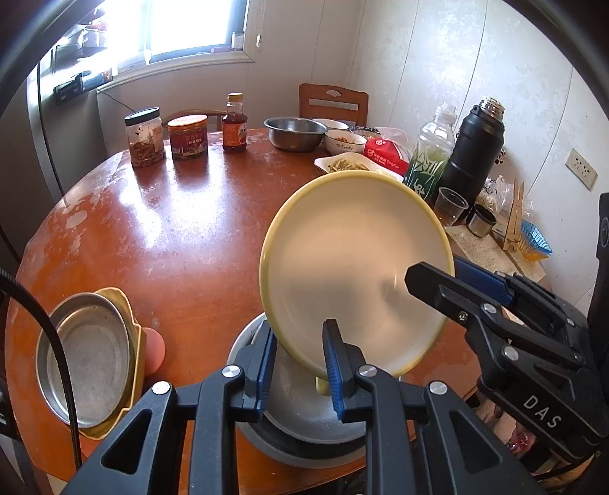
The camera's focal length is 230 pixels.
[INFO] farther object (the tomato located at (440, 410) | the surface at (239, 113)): not visible
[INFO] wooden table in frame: true
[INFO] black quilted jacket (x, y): no black quilted jacket visible
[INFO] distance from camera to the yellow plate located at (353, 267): 14 cm
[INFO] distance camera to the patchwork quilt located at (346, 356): patchwork quilt not visible
